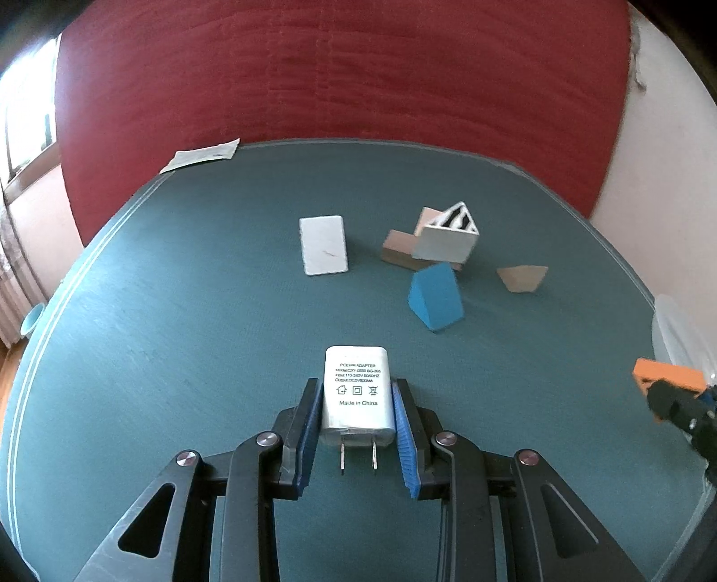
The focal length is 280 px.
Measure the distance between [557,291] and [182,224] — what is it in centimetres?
43.2

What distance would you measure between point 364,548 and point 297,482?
7.5 cm

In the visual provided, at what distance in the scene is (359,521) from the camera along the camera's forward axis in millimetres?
108

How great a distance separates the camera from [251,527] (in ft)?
0.141

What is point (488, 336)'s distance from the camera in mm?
196

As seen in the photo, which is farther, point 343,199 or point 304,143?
point 304,143

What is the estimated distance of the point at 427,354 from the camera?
18.2cm

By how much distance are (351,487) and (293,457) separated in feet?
0.223

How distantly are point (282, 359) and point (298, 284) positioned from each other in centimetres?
6.9

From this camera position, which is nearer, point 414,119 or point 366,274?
point 366,274

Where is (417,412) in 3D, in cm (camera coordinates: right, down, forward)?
(2.0, 3.7, 9.7)

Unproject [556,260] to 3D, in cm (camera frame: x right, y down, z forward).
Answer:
(24.5, -6.5, 28.5)

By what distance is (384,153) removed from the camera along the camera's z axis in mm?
456

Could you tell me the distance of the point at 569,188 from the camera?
692 mm

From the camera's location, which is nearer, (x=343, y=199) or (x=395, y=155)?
(x=343, y=199)

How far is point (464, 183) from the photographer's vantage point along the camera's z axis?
399mm

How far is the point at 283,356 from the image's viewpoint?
6.66 inches
